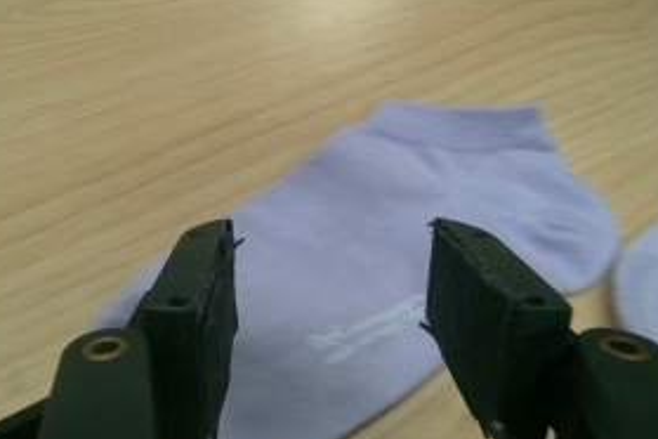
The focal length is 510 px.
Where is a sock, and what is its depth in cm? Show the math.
Pixel: (333, 355)
Edge pixels: (283, 178), (412, 387)
Size in the image = sqrt((412 - 283)^2 + (387 - 178)^2) = 246 px
Actual size ≈ 8.0 cm
Distance from the camera = focal length * actual size / size in the image = 510 * 8.0 / 246 = 16.6 cm
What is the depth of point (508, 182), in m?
0.185
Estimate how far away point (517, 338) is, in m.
0.071
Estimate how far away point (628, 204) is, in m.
0.184
